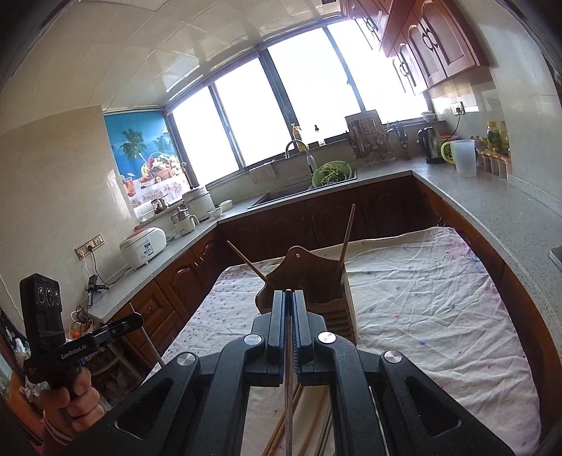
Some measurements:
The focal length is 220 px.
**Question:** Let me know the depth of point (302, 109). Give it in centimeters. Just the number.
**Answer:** 171.9

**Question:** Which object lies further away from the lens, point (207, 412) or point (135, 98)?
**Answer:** point (135, 98)

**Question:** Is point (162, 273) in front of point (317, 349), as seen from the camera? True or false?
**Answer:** False

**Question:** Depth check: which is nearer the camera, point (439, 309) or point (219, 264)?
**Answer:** point (439, 309)

